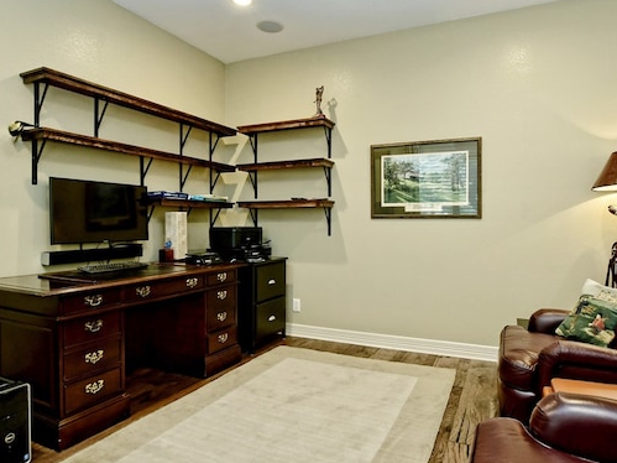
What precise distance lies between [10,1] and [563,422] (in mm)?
3550

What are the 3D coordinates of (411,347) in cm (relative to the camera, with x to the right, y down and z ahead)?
(93, 103, 356)

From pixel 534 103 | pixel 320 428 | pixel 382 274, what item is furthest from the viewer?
pixel 382 274

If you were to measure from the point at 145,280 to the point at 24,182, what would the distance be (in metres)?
1.02

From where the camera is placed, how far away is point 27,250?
2.66m

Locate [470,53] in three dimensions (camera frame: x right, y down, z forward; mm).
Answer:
(1393, -1521, 3290)

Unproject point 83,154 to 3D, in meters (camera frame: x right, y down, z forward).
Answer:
(-1.61, -0.56, 2.98)

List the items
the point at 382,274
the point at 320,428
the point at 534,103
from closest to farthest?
the point at 320,428 < the point at 534,103 < the point at 382,274

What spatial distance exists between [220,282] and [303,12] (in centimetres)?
232

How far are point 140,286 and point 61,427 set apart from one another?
2.60 ft

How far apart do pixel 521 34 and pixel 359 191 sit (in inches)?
73.9

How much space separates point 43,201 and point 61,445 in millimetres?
1493

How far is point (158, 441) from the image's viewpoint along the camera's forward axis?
85.8 inches

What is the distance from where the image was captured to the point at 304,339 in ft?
13.0

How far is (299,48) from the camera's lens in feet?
13.1

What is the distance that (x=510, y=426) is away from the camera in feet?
4.37

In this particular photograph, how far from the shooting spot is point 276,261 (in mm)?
3822

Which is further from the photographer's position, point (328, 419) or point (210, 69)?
point (210, 69)

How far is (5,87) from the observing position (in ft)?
8.26

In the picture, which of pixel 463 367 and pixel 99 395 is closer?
pixel 99 395

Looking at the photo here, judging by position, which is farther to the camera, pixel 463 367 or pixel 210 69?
pixel 210 69

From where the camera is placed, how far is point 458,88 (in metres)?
3.34

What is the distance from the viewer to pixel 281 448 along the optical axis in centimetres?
208
